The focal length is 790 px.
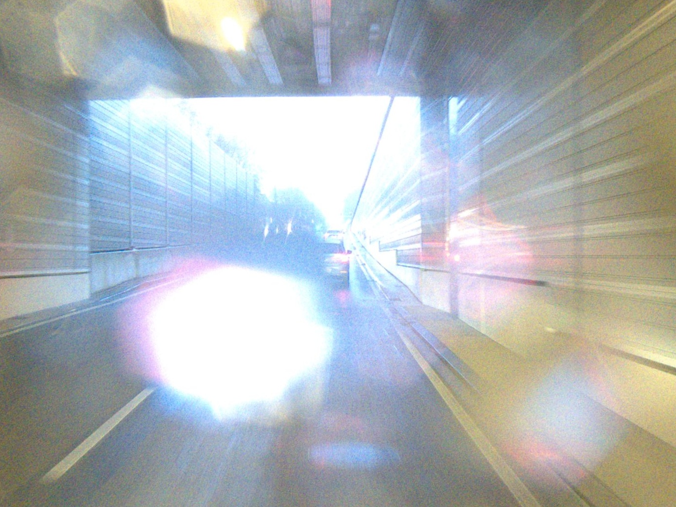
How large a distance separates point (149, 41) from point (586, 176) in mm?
9384

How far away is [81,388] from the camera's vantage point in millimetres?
7946

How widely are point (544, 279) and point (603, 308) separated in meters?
2.13

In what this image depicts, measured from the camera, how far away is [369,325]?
47.7 feet

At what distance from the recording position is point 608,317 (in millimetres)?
7439

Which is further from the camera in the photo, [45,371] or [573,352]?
[45,371]

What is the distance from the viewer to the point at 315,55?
15.4 meters

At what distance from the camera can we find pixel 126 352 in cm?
1060

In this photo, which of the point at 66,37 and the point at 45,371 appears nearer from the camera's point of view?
the point at 45,371

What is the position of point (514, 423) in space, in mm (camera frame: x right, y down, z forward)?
(1536, 1409, 6953)

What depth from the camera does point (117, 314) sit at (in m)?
15.8

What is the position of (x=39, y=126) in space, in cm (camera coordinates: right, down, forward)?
(-602, -245, 1587)

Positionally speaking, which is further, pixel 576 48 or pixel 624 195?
pixel 576 48

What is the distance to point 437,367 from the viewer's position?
997 centimetres

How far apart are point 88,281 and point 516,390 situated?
13.3 metres

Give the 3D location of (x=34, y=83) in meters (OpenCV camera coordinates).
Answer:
(-6.01, -3.20, 15.57)

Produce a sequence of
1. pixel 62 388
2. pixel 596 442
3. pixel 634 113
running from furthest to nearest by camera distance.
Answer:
pixel 62 388 > pixel 634 113 > pixel 596 442

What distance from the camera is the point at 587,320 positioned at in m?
7.95

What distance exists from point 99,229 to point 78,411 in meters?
14.7

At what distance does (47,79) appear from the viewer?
16.3m

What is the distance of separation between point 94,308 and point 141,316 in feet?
6.14

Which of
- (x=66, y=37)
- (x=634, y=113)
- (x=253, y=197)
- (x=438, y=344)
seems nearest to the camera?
(x=634, y=113)

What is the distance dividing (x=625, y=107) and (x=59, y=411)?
220 inches
